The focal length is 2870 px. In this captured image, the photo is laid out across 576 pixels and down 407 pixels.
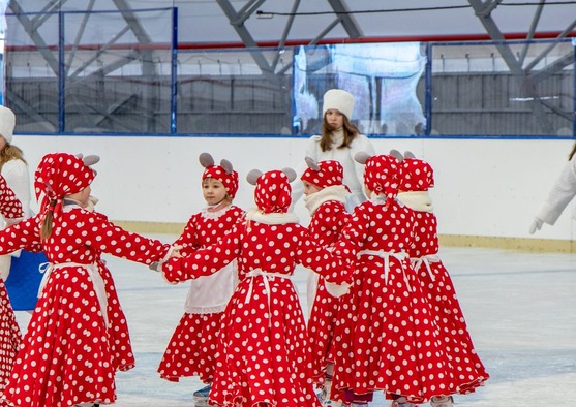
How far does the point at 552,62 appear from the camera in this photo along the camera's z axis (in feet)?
90.3

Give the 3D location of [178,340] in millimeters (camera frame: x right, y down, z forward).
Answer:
(-441, 551, 11520)

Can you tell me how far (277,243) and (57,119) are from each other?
2252 cm

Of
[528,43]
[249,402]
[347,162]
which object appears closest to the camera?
[249,402]

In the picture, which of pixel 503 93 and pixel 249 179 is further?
pixel 503 93

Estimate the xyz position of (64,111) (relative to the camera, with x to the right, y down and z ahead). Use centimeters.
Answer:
(-250, -104, 3201)

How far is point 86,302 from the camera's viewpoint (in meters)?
9.58

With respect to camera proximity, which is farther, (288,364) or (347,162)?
(347,162)

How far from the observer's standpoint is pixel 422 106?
2863cm

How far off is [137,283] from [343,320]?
1087 centimetres

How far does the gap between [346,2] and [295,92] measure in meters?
9.57

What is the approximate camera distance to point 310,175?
1134 centimetres

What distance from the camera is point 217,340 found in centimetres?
1137

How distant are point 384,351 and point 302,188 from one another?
3052 millimetres

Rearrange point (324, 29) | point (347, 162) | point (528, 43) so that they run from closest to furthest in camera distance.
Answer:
point (347, 162) → point (528, 43) → point (324, 29)

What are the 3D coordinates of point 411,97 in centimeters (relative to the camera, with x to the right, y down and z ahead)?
(123, -106, 2870)

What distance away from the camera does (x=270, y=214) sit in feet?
32.4

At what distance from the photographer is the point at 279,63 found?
98.4 feet

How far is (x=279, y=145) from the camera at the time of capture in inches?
1181

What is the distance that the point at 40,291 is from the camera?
963 cm

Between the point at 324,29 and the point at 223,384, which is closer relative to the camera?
the point at 223,384

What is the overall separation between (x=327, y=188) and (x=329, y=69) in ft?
59.5

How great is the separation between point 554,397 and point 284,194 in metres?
2.79
